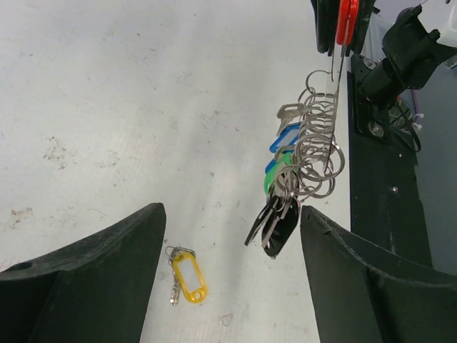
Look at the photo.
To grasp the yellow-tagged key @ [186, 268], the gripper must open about 0.022 m.
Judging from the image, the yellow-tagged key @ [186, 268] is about 0.050 m long.
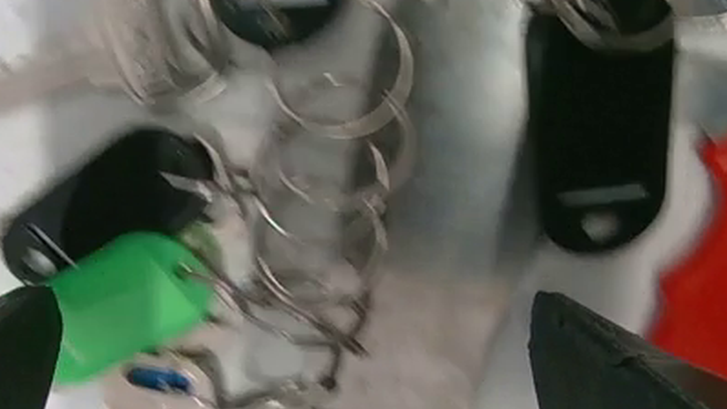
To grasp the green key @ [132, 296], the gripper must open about 0.021 m.
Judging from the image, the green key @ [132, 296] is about 0.030 m long.
